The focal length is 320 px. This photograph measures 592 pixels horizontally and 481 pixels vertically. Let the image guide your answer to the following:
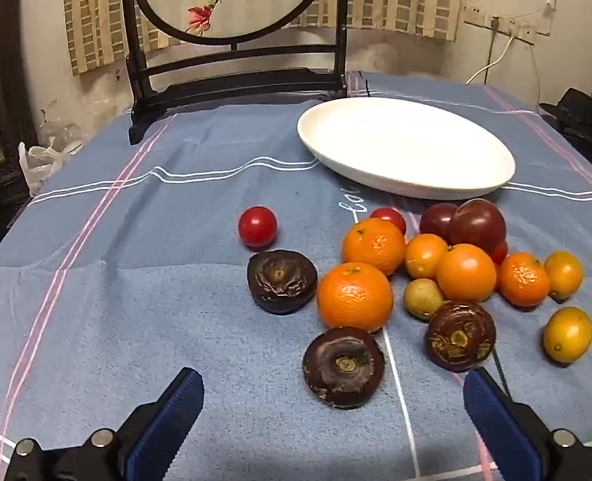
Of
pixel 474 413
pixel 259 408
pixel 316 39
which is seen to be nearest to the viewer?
pixel 474 413

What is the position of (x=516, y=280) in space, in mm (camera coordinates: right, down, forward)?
(153, 24, 182)

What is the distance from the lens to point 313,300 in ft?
0.677

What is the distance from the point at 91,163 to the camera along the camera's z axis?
40.5cm

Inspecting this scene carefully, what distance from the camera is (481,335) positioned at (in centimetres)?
14.9

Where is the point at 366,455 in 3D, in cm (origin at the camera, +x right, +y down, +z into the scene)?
(3.3, 10.7, 13.0)

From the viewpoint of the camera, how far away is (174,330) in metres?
0.193

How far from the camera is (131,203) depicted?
30.5cm

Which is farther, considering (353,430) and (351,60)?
(351,60)

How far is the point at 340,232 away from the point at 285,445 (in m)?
0.166

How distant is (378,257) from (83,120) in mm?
1492

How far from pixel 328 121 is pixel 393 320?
291mm

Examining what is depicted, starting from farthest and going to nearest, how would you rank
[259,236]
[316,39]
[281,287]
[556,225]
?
[316,39]
[556,225]
[259,236]
[281,287]

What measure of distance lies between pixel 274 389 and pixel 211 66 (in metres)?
1.194

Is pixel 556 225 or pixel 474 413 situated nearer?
pixel 474 413

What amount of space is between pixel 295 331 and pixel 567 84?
63.69 inches

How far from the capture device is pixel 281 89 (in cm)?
49.2

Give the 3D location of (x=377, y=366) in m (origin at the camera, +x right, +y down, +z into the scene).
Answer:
(0.041, 0.064, 0.149)

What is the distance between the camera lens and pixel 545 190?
0.310m

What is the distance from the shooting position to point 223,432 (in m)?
0.144

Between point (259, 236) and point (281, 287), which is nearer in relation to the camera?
point (281, 287)

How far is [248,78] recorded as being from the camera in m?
0.479

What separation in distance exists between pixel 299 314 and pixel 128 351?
0.392 ft
